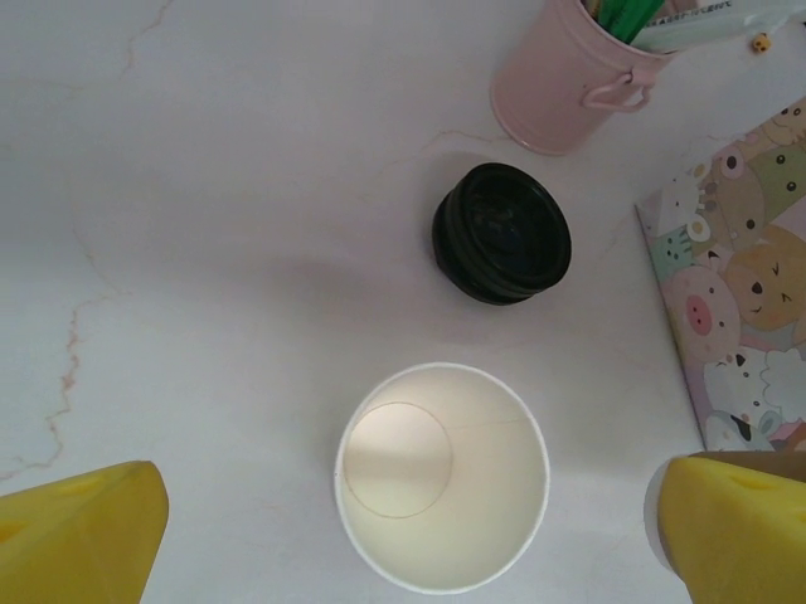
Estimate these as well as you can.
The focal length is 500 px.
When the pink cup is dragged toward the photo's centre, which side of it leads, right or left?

left

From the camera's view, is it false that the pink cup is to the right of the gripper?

no

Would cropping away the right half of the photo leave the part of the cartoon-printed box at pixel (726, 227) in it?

no

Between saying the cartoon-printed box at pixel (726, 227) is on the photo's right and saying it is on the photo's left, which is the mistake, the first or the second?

the second

